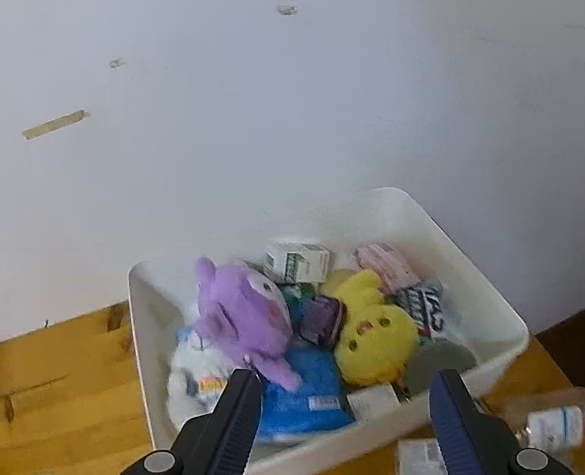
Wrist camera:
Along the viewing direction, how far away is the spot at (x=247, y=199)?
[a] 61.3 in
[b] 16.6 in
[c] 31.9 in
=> b
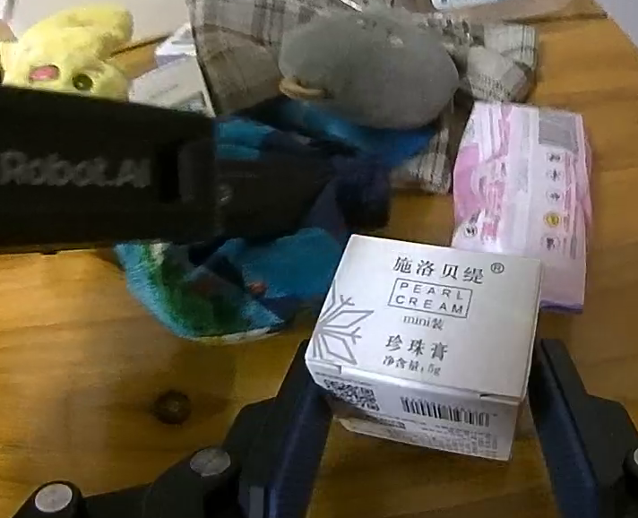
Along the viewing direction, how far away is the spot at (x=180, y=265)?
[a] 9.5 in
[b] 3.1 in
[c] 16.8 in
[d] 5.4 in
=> d
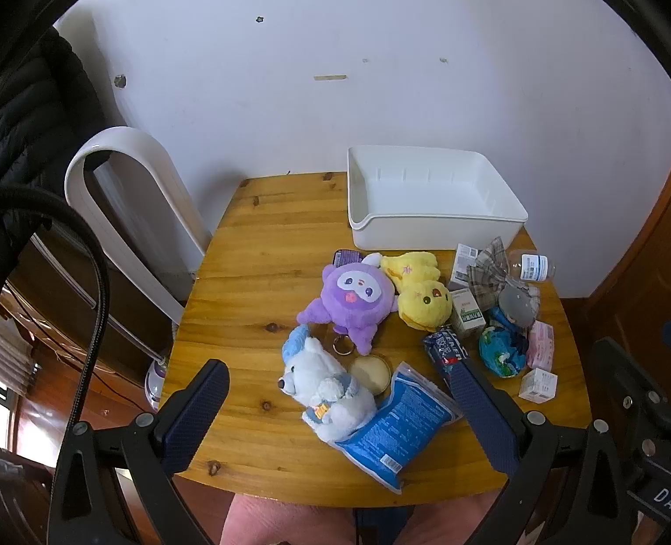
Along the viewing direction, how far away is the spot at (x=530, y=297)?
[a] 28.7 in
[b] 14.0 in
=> b
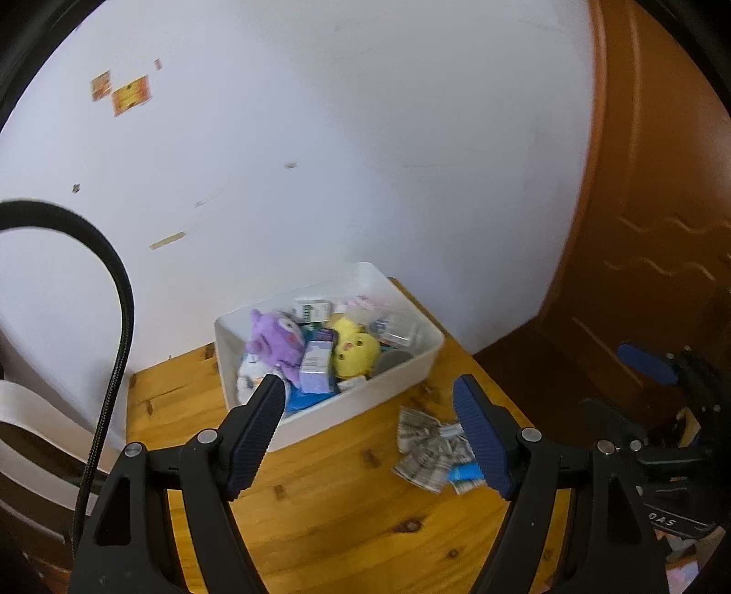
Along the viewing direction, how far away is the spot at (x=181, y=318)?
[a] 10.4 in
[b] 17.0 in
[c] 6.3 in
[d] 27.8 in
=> b
